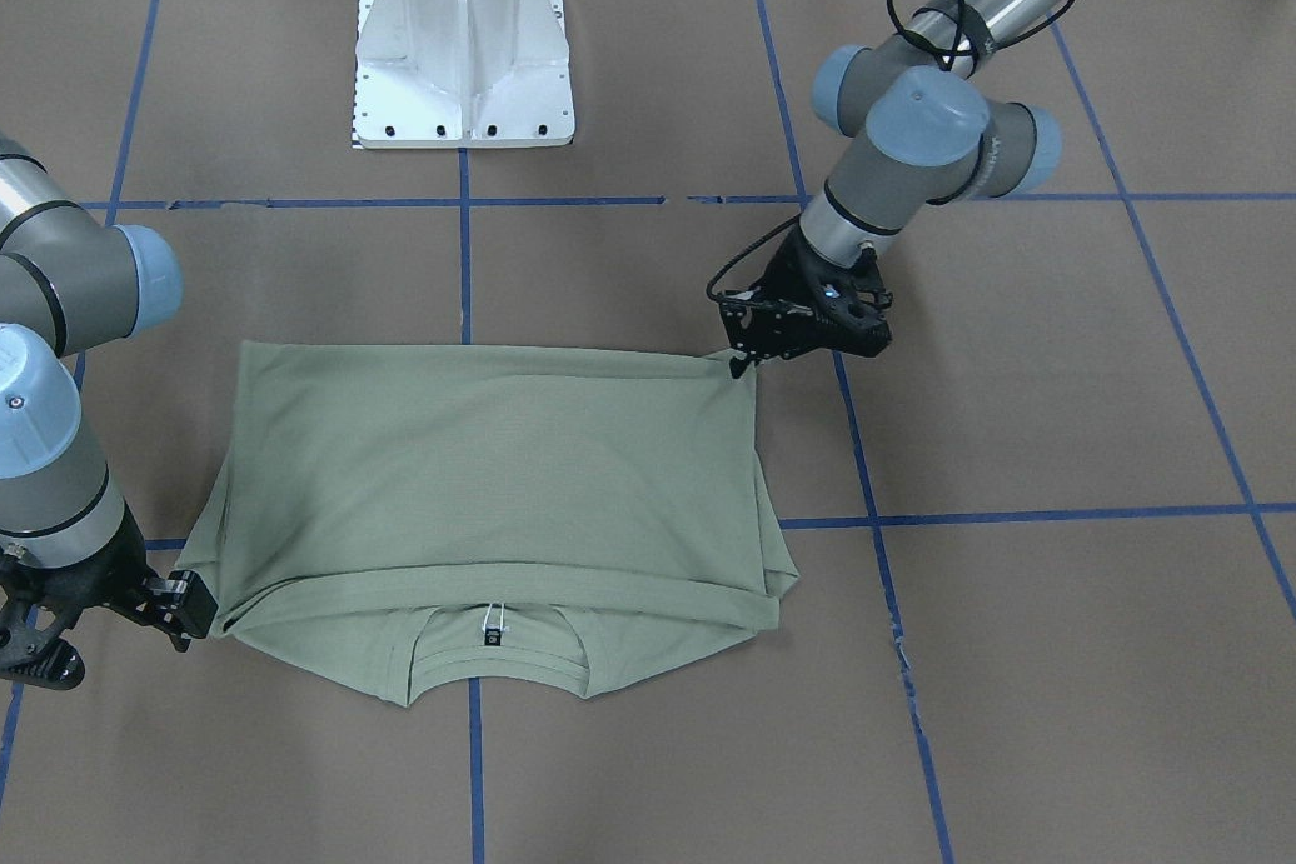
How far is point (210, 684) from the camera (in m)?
0.77
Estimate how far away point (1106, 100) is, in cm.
112.0
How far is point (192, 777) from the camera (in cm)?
73.4
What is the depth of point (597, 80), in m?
1.08
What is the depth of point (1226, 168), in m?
1.07
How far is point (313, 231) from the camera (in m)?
0.97
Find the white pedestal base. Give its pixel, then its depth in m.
(448, 54), 0.976 m
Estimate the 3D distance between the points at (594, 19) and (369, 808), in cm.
96.8
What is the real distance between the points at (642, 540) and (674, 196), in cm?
42.7
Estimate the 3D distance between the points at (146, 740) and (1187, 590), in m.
0.99
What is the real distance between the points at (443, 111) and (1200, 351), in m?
0.90
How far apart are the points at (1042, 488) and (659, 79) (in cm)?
65.1
